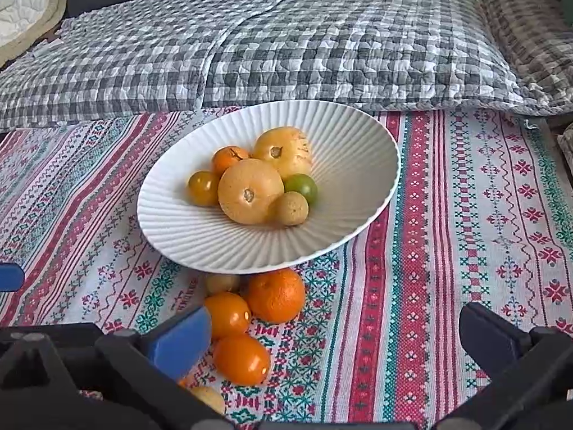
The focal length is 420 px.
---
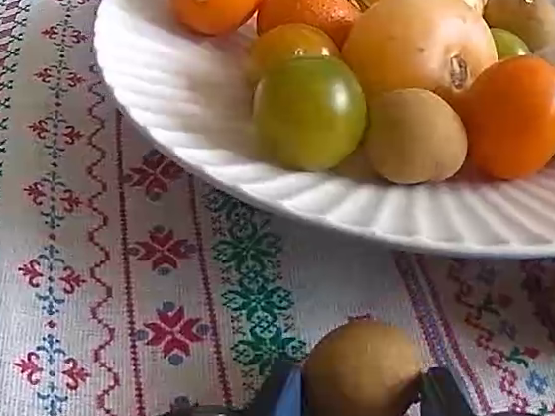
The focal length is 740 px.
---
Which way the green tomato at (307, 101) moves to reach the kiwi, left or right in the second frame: right.
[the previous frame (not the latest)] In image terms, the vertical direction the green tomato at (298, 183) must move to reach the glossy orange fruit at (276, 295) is down.
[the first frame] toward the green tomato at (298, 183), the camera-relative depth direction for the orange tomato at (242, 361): farther
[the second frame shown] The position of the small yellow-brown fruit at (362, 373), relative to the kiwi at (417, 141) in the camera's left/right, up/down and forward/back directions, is 15 millimeters left, 51 millimeters down and 45 millimeters back.
